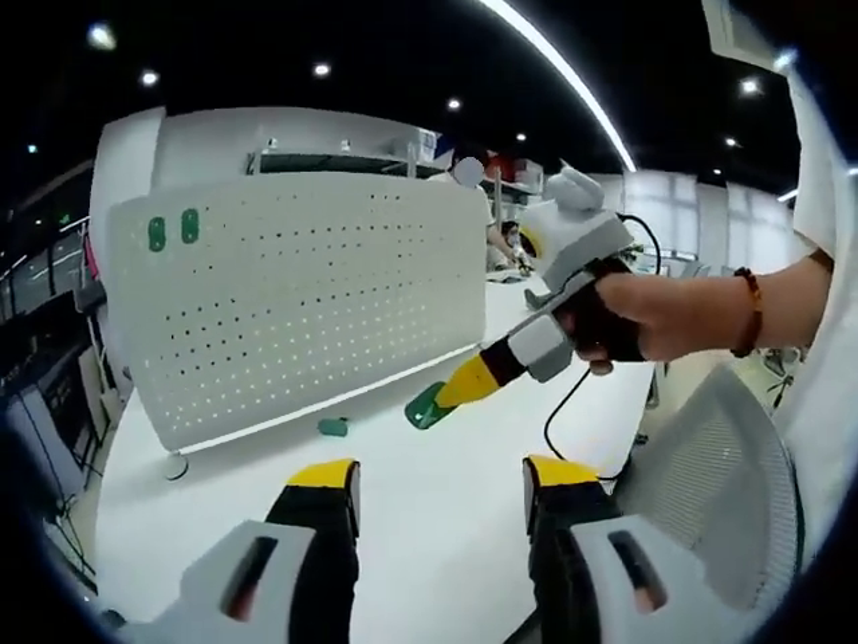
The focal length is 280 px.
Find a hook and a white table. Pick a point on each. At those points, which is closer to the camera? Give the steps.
Hook: at (426, 407), depth ≈ 19.7 cm
White table: at (443, 537), depth ≈ 22.2 cm
Depths: 19.7 < 22.2
Closer to the camera: hook
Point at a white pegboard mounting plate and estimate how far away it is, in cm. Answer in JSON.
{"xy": [294, 297], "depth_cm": 37.2}
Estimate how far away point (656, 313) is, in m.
0.15
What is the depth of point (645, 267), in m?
2.97
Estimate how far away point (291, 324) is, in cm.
37.7
